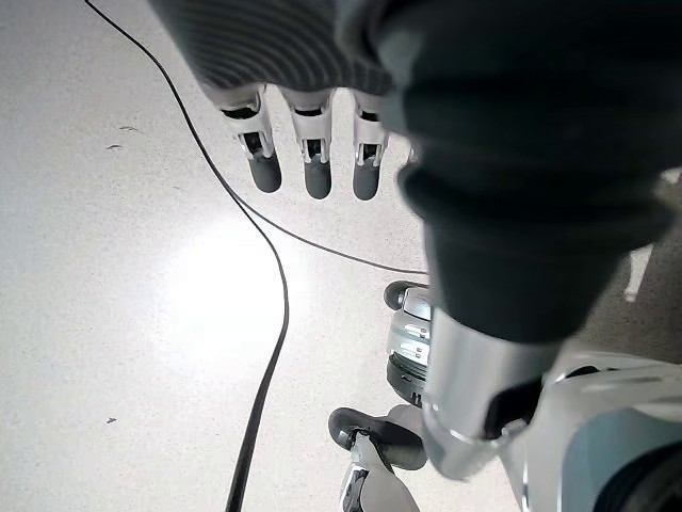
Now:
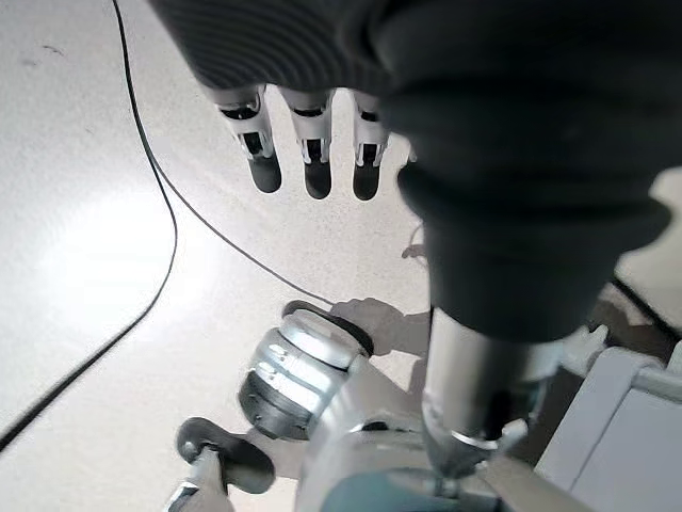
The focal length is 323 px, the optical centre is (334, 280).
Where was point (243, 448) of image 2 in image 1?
[390, 429]
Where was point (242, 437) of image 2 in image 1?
[385, 419]
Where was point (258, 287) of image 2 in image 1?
[356, 278]
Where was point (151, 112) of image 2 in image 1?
[219, 152]
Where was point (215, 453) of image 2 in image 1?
[368, 437]
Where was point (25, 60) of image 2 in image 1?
[111, 146]
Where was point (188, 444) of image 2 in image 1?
[341, 433]
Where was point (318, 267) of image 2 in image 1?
[406, 242]
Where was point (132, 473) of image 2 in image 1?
[300, 467]
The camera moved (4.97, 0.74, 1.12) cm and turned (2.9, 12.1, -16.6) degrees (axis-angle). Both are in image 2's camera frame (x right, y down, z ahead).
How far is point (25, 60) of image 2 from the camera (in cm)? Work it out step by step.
Same point in image 1: (111, 146)
Lens distortion: small
Without the rotation = (111, 146) rotated by (-2.9, -12.1, 16.6) degrees = (58, 66)
Disparity in x = 58 - 25 = 33 px
Pixels from centre = 58 - 334 = -276 px
Depth = (focal length · move right - pixels from centre · move ahead) / disparity = (323 · 4.97 - (-276) · 1.12) / 33 = (1605.31 - (-309.12)) / 33 = 1914.43 / 33 = 58.0 cm
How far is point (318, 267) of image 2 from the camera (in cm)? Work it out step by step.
Same point in image 1: (406, 242)
Lens distortion: small
Without the rotation = (406, 242) rotated by (-2.9, -12.1, 16.6) degrees = (343, 271)
Disparity in x = 343 - 318 = 25 px
Pixels from centre = 343 - 334 = 9 px
Depth = (focal length · move right - pixels from centre · move ahead) / disparity = (323 · 4.97 - 9 · 1.12) / 25 = (1605.31 - 10.08) / 25 = 1595.23 / 25 = 63.8 cm
